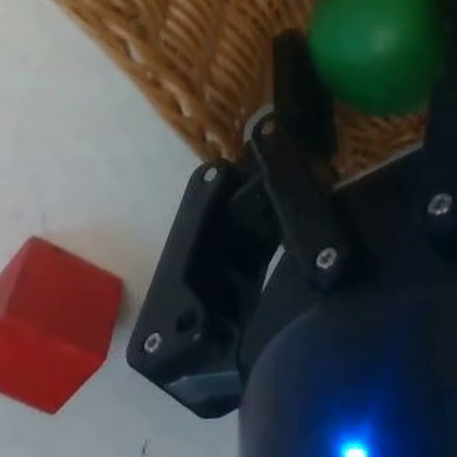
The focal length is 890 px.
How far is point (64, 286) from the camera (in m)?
0.404
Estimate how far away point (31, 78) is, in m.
0.362
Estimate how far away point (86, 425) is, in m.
0.503
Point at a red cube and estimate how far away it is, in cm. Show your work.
Position in the image: (43, 325)
Endpoints: (13, 397), (77, 256)
Apparent size = √((77 - 13)² + (397 - 256)²) = 155 px
Physical size ≈ 6.8 cm
Depth = focal length · physical size / apparent size = 890 · 6.8 / 155 = 39.0 cm
